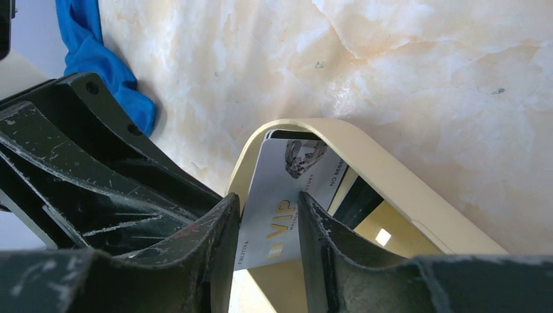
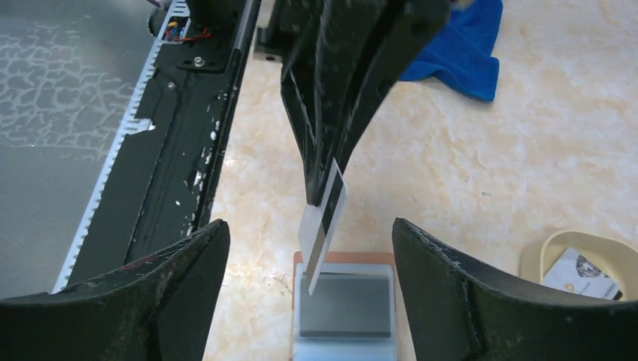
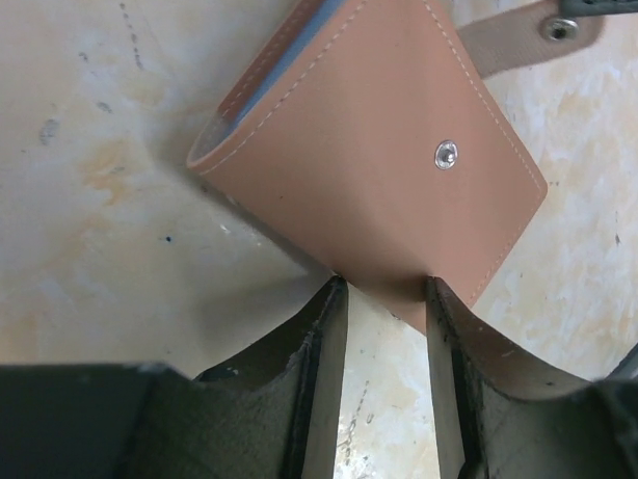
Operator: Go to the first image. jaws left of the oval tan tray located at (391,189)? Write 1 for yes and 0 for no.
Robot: 1
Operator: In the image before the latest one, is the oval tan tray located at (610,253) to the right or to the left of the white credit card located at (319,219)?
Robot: right
